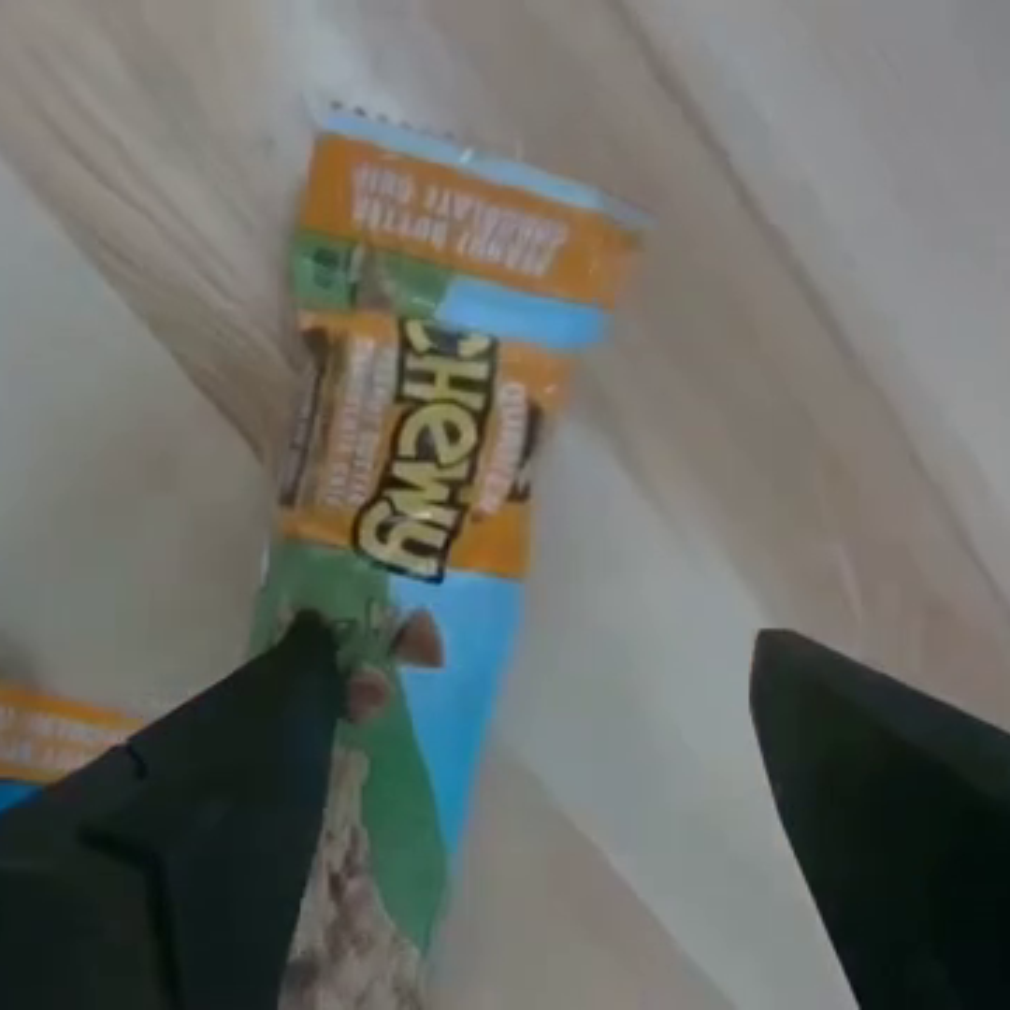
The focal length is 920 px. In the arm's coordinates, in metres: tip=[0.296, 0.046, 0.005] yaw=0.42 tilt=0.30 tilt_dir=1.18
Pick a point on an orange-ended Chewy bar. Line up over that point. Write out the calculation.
Orange-ended Chewy bar: pixel (399, 534)
Going straight down, the gripper lands at: (503, 619)
Offset right in the image ≈ -0.017 m
Offset up in the image ≈ 0.016 m
Image right, in the arm's axes = (cos(yaw), sin(yaw)) = (cos(0.42), sin(0.42)) = (0.913, 0.408)
Image up, in the arm's axes = (-sin(yaw), cos(yaw)) = (-0.408, 0.913)
Move = offset right × image right + offset up × image up = -0.017 × (0.913, 0.408) + 0.016 × (-0.408, 0.913) = (-0.022, 0.008) m
Goal = tip + move = (0.296, 0.046) + (-0.022, 0.008) = (0.274, 0.054) m
Distance to move = √((-0.022)² + 0.008²) = 0.023 m
Lined up already (within 0.02 m)? 0.023 ≥ 0.02, so no
